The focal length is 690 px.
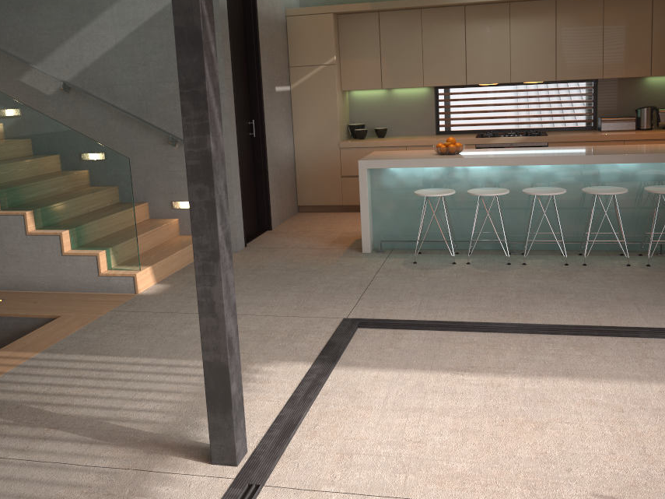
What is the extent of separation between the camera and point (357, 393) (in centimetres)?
377

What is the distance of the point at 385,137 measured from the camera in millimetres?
8900

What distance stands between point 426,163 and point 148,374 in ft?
10.8

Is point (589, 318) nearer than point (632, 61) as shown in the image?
Yes

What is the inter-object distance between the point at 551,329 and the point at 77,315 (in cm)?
343

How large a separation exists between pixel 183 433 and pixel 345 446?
0.80 m

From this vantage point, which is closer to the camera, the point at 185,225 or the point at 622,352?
the point at 622,352

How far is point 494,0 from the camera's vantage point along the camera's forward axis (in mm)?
7679

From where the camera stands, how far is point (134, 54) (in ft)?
22.2

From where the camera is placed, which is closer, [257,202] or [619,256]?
[619,256]

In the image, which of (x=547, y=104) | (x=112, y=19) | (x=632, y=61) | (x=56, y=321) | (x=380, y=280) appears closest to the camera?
(x=56, y=321)

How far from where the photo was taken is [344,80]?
856cm

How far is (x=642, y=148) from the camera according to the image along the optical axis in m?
6.23

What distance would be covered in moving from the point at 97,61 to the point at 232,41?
137cm

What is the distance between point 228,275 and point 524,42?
6216 millimetres

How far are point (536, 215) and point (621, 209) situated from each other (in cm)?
74

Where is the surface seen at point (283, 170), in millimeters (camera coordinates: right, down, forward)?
(-596, -967, 8329)

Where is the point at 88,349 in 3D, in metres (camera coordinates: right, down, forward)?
(-1.58, 0.65, 4.57)

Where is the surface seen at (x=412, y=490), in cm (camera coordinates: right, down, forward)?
(33, 97, 288)

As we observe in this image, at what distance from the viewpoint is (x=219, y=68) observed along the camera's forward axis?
259 inches

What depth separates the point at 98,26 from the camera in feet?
22.2

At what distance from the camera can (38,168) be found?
19.0 ft

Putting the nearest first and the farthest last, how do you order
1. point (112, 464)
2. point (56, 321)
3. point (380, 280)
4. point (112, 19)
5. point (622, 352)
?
1. point (112, 464)
2. point (622, 352)
3. point (56, 321)
4. point (380, 280)
5. point (112, 19)
